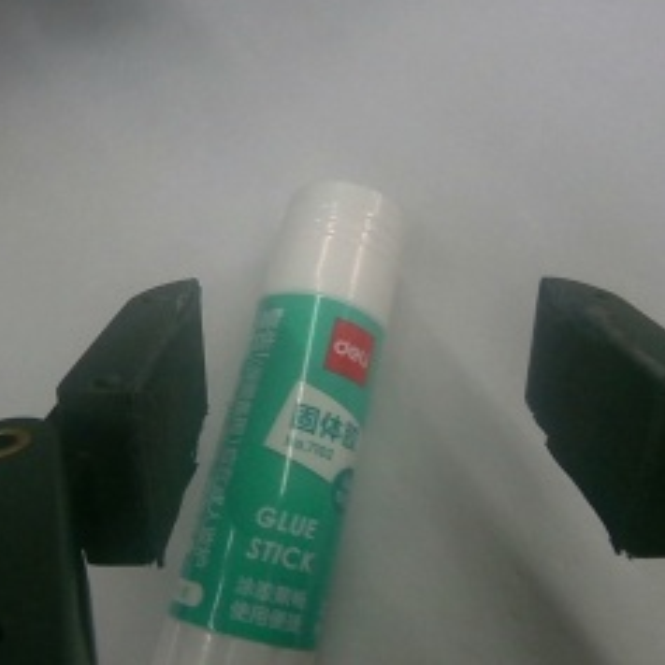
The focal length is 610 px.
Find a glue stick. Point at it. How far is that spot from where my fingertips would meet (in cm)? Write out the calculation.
Where the fingertips would meet: at (372, 363), depth ≈ 11.2 cm
Glue stick: at (248, 604), depth ≈ 9.1 cm
Forward = object depth − fingertip depth = 9.1 − 11.2 = -2.1 cm
Right of the fingertips ≈ -2.0 cm
Down from the fingertips ≈ 3.5 cm
Straight-line distance = √(forward² + right² + down²) = √((-2.1)² + (-2.0)² + 3.5²) = 4.5 cm
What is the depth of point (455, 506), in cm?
11.7
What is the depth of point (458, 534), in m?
0.115
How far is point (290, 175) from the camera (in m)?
0.151
